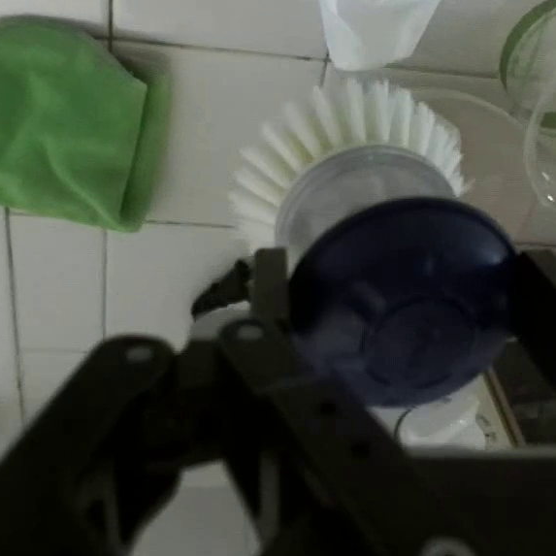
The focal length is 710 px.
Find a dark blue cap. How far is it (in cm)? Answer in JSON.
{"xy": [401, 278], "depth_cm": 15.1}
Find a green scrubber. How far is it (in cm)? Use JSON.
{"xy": [38, 138], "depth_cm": 35.9}
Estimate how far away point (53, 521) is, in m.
0.08
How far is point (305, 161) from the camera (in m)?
0.21
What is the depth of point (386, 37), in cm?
34.0
